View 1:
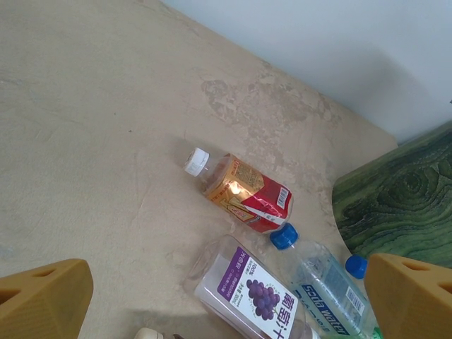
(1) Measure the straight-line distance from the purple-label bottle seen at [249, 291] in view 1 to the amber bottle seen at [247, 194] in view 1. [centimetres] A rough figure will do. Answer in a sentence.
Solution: As the crow flies, the purple-label bottle seen at [249, 291] in view 1 to the amber bottle seen at [247, 194] in view 1 is 10 centimeters.
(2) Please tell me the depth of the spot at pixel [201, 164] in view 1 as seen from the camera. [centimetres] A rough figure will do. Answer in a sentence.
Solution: The distance between the lens and the spot at pixel [201, 164] in view 1 is 30 centimeters.
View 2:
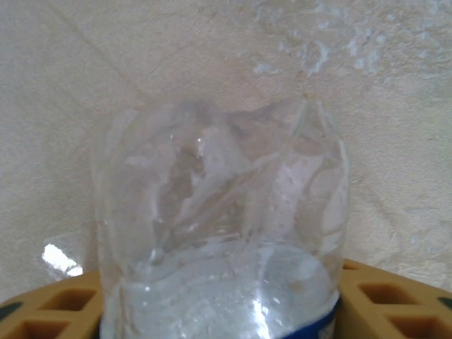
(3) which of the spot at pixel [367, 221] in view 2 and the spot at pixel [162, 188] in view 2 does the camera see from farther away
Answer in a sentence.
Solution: Checking the spot at pixel [367, 221] in view 2 against the spot at pixel [162, 188] in view 2, the farther from the camera turns out to be the spot at pixel [367, 221] in view 2.
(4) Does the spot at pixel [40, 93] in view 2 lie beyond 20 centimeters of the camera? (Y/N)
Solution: N
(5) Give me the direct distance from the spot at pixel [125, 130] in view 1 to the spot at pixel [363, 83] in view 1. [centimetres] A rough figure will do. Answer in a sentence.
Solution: Measured point to point, the spot at pixel [125, 130] in view 1 and the spot at pixel [363, 83] in view 1 are 57 centimeters apart.
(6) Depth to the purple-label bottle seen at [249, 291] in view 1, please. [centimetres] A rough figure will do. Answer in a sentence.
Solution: The purple-label bottle seen at [249, 291] in view 1 is at a depth of 27 centimeters.
